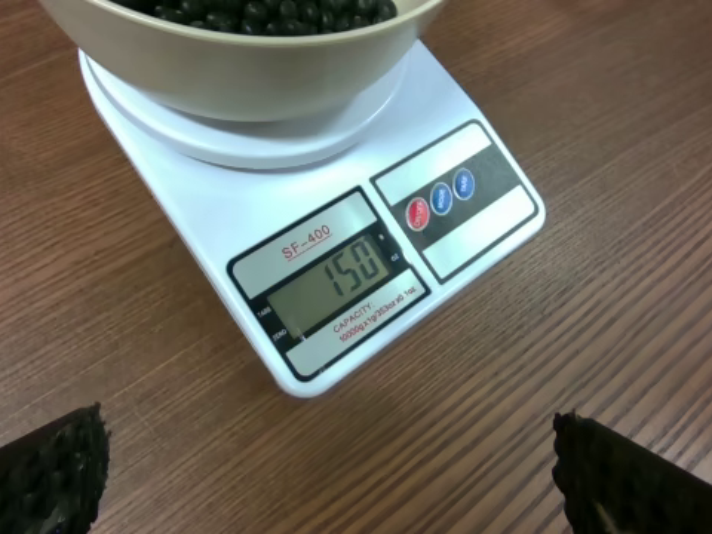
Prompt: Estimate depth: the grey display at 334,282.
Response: Around 19.6 centimeters.

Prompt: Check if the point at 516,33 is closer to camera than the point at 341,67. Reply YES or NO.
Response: NO.

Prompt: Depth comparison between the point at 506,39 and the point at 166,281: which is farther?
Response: The point at 506,39.

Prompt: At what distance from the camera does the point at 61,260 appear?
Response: Around 19.5 centimeters.

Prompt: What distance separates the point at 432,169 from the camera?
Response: Around 22.2 centimeters.

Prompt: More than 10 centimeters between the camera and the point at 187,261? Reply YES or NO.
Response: YES.

